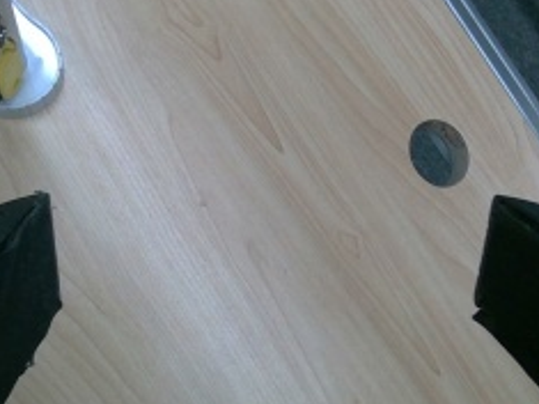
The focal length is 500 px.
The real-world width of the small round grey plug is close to 5.0 centimetres.
